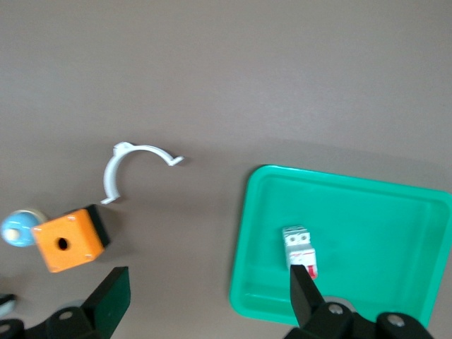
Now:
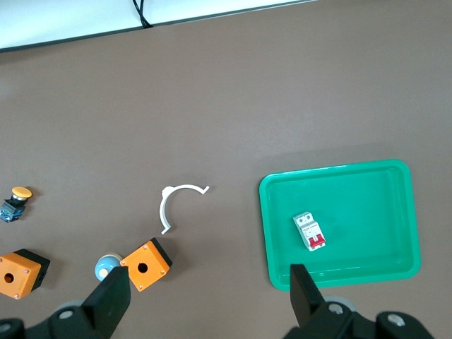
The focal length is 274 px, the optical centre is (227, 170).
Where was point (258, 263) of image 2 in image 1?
[220, 271]
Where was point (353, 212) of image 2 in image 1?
[362, 243]
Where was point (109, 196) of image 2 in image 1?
[42, 133]
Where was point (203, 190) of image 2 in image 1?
[172, 160]
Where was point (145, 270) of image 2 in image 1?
[65, 248]
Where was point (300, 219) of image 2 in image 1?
[292, 238]
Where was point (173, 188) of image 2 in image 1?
[131, 147]
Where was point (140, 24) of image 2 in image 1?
out of view
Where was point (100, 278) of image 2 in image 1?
[7, 241]
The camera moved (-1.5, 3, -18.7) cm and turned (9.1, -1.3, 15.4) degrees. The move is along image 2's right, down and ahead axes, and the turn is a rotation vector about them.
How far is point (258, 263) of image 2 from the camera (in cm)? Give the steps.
In image 1: (220, 271)
Lens distortion: small
With the camera's turn undone = (220, 271) rotated by (-9.1, 1.3, -15.4) degrees = (261, 321)
Shift in y = 321 - 263 = 58 px
Pixels from centre = 321 - 170 = 151 px
Depth = (focal length * move down - pixels from centre * move ahead) / shift = (274 * 3 - 151 * (-18.7)) / 58 = (822 - (-2823.7)) / 58 = 3645.7 / 58 = 62.9 cm
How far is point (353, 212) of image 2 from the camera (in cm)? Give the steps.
In image 1: (362, 243)
Lens distortion: small
With the camera's turn undone = (362, 243) rotated by (-9.1, 1.3, -15.4) degrees = (398, 250)
Shift in x = 398 - 353 = 45 px
Pixels from centre = 398 - 227 = 171 px
Depth = (focal length * move right - pixels from centre * move ahead) / shift = (274 * (-1.5) - 171 * (-18.7)) / 45 = (-411 - (-3197.7)) / 45 = 2786.7 / 45 = 61.9 cm
